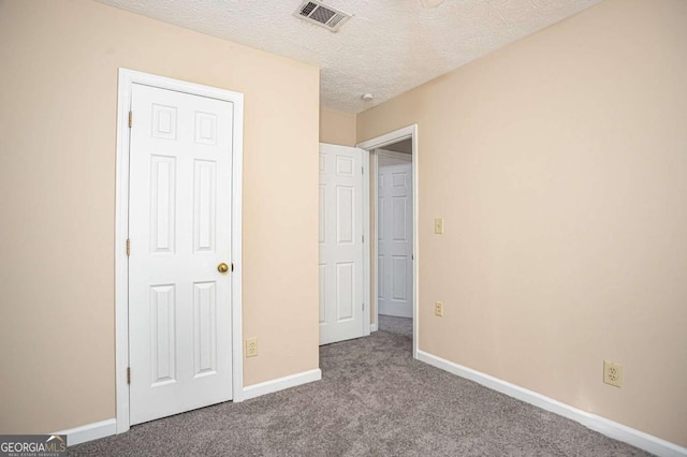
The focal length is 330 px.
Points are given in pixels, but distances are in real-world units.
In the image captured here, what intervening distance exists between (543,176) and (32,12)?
10.3 feet

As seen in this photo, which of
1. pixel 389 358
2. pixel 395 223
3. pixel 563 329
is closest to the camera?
pixel 563 329

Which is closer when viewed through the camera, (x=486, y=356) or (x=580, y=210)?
(x=580, y=210)

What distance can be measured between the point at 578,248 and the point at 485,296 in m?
0.74

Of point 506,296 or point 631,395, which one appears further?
point 506,296

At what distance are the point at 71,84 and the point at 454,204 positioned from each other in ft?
8.86

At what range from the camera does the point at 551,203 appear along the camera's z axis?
2.17 m

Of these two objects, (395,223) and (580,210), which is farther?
(395,223)

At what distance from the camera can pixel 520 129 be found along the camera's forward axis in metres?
2.35

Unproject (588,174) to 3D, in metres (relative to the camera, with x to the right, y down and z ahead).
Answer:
(1.47, -0.33, 1.99)

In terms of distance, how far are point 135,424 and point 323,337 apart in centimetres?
182

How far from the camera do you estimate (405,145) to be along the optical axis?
15.1 feet

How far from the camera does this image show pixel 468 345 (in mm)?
2664

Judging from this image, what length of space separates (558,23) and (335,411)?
113 inches

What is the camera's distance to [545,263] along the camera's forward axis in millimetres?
2205

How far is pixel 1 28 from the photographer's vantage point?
5.62 feet

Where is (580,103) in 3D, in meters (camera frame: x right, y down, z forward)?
(1.45, -0.76, 2.03)

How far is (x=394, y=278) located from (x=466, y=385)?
7.70ft

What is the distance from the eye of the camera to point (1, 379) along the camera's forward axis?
5.56 ft

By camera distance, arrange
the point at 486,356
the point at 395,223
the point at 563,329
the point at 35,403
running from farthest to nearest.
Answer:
the point at 395,223 > the point at 486,356 > the point at 563,329 > the point at 35,403

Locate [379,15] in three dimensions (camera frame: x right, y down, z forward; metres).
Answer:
(0.22, -1.31, 2.04)

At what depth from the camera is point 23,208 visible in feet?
5.74

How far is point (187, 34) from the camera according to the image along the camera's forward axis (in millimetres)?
2199
